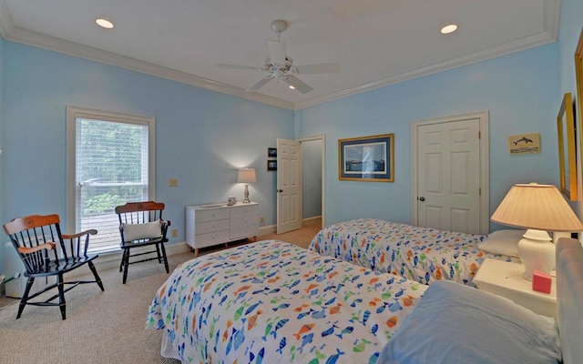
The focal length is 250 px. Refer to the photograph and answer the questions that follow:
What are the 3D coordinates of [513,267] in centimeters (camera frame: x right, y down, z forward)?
(148, 57, 168)

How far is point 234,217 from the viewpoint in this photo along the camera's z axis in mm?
4203

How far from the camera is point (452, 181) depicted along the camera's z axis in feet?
11.3

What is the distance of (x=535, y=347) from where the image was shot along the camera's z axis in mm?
777

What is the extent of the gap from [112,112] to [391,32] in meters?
3.51

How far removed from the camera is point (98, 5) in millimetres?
2289

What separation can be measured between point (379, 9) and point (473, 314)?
8.29 feet

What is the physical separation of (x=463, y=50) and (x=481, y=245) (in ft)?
7.93

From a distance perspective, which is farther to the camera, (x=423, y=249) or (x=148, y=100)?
(x=148, y=100)

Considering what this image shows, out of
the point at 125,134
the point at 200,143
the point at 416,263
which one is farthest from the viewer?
the point at 200,143

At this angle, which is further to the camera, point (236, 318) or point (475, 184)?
point (475, 184)

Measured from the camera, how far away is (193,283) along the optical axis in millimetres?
1539

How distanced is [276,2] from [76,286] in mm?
3537

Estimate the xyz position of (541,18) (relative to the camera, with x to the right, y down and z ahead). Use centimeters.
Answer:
(246, -161, 249)

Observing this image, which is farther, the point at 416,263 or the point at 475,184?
the point at 475,184

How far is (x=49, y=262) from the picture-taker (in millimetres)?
2324

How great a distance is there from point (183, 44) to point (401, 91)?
313 centimetres

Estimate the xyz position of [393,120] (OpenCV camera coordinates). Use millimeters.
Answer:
(1633, -980, 4023)

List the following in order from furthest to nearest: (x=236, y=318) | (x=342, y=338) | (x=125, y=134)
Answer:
(x=125, y=134), (x=236, y=318), (x=342, y=338)

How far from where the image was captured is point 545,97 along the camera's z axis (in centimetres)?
279

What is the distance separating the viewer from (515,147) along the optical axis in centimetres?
297

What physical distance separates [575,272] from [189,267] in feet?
6.17

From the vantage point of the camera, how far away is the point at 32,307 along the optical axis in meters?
2.35
